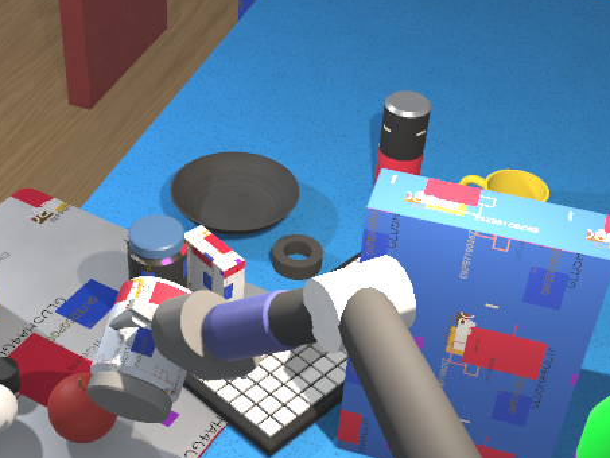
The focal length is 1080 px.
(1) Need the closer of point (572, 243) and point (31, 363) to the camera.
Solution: point (572, 243)
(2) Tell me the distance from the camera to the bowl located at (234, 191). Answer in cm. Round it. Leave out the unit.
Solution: 130
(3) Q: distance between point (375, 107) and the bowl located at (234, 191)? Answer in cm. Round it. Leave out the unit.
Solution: 28
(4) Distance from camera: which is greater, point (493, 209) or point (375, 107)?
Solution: point (375, 107)
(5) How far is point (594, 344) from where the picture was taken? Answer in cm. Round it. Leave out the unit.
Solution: 114
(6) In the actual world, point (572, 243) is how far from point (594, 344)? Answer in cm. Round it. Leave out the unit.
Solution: 37
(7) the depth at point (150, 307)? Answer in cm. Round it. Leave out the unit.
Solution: 83
